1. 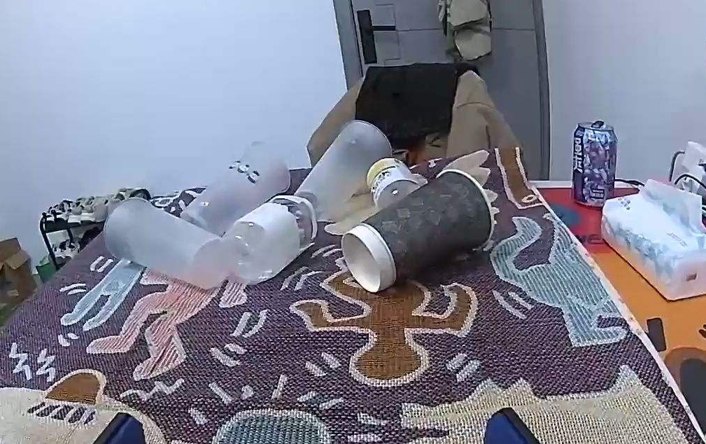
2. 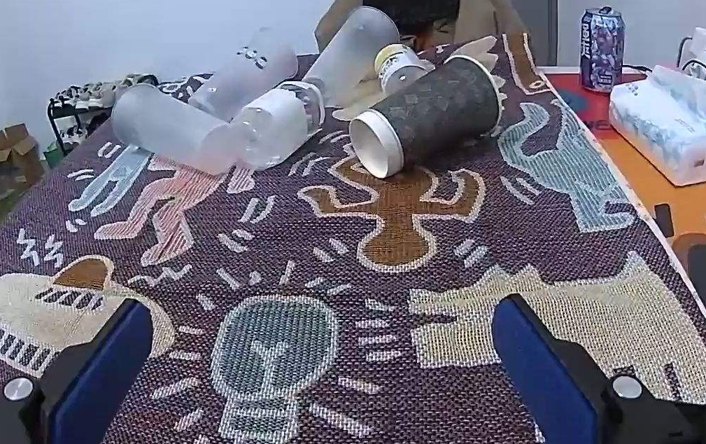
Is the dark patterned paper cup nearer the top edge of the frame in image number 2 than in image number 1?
Yes.
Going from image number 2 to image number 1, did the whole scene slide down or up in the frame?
Down.
